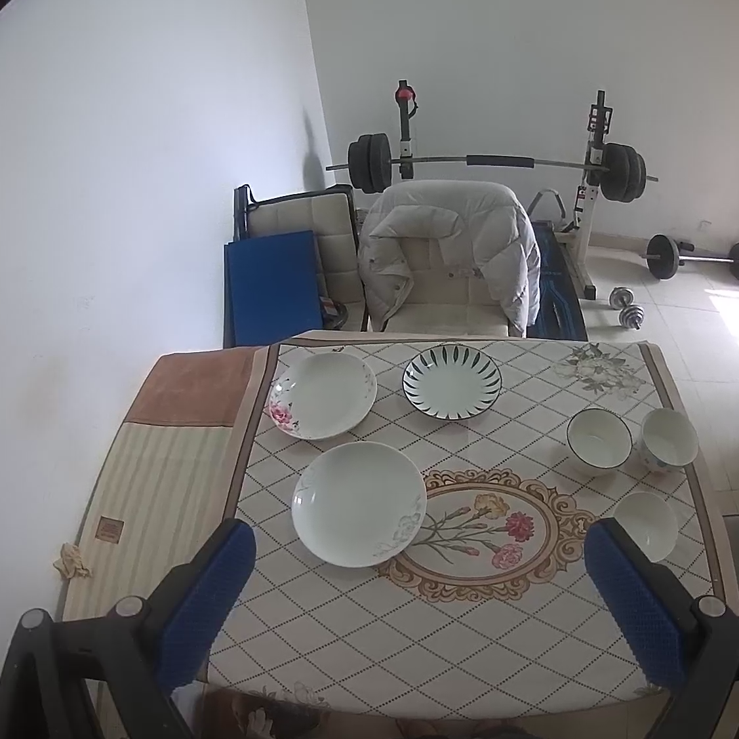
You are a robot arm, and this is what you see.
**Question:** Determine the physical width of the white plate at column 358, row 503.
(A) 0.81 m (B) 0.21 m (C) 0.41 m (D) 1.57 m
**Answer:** (B)

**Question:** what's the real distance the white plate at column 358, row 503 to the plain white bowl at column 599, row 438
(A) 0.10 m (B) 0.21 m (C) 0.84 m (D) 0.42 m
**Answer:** (D)

